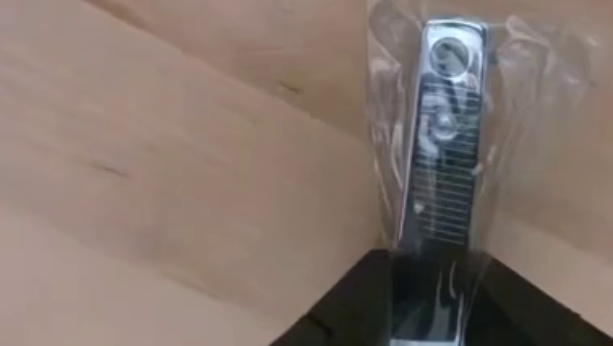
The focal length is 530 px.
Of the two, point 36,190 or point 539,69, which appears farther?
point 36,190

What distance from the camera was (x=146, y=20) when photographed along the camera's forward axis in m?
0.09

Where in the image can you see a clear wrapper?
(438,129)

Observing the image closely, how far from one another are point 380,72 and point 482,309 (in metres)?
0.04

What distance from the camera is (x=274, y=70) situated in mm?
94

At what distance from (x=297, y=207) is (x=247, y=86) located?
0.03 meters

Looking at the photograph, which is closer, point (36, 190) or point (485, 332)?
point (485, 332)

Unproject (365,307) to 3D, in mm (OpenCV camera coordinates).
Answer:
(9, 20, 77)

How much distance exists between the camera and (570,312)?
0.234ft

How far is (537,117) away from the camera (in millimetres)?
90

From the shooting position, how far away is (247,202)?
104 millimetres

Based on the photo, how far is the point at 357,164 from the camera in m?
0.10

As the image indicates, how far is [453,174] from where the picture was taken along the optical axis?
0.09 m

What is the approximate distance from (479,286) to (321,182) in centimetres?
3.5

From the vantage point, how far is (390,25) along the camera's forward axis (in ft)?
0.29

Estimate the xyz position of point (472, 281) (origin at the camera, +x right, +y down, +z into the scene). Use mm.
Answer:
(30, 20, 91)
